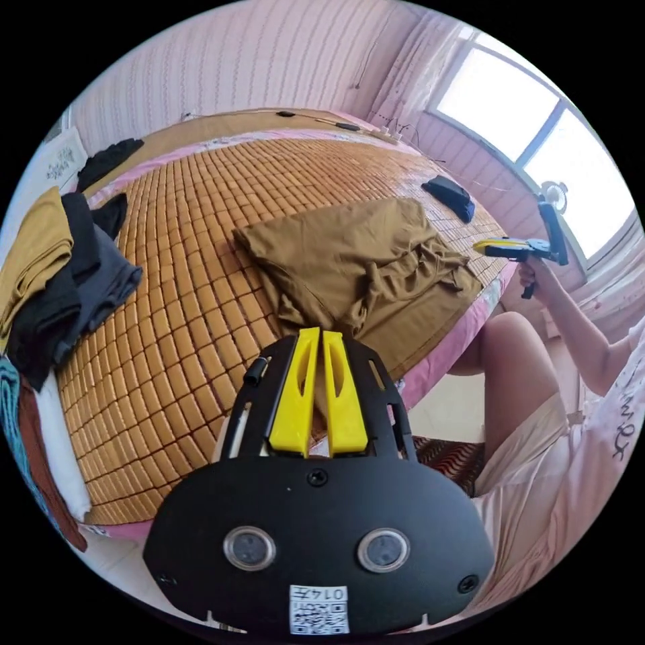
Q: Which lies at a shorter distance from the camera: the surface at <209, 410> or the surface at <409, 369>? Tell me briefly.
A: The nearer one is the surface at <209, 410>.
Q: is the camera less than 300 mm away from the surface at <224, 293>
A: yes
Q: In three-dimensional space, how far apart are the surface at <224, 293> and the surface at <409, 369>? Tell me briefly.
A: Looks like 265 mm.
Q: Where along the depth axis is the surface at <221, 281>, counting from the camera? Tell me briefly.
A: It's about 220 mm away.
